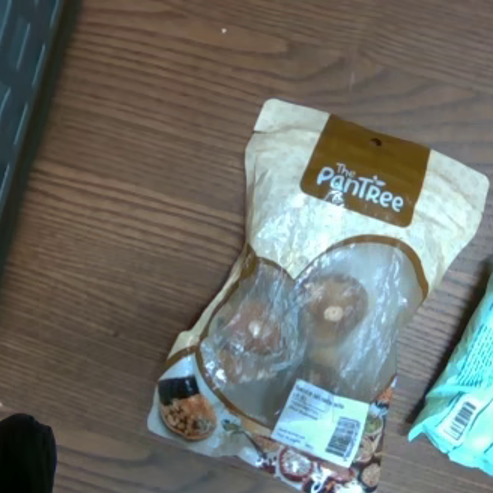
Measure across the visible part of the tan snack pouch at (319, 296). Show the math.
Real size ≈ 21.9 cm
Edge pixels: (255, 466), (382, 133)
Size in the image = √((382 − 255)² + (466 − 133)²) = 356 px
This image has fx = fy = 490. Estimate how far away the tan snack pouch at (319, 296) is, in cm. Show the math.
Depth = focal length × real size ÷ size in the image = 490 × 21.9 ÷ 356 = 30.1 cm
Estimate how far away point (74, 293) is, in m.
0.32
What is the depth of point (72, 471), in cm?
31.3
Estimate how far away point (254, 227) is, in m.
0.29
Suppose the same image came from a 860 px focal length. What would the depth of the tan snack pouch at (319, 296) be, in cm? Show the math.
Depth = focal length × real size ÷ size in the image = 860 × 21.9 ÷ 356 = 52.9 cm
